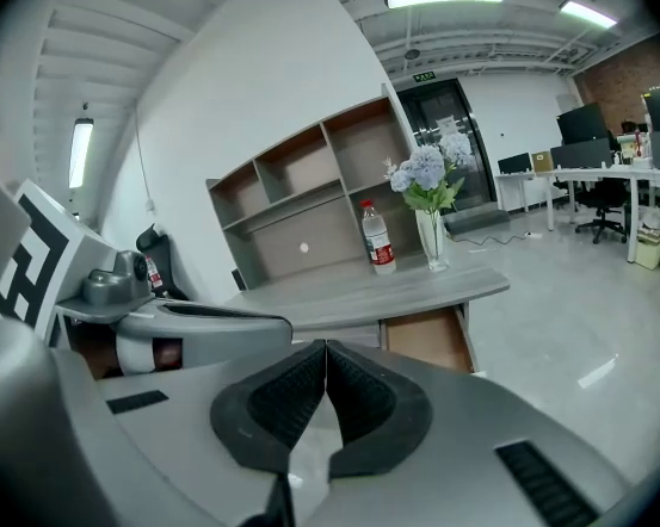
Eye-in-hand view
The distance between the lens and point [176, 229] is 1.099 metres.
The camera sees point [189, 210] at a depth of 0.997 metres.
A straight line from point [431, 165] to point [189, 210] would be 1.361 metres long.
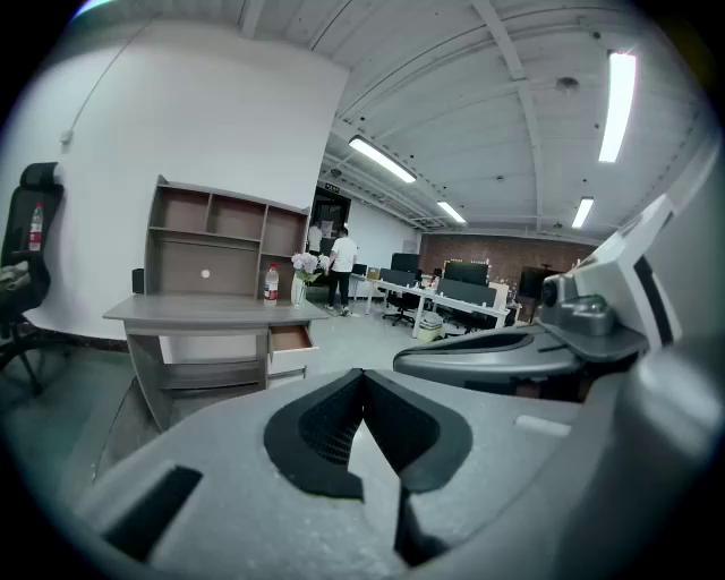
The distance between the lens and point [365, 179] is 3.363 metres.
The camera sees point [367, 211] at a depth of 4.883 metres.
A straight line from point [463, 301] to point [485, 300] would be 0.300 metres long.
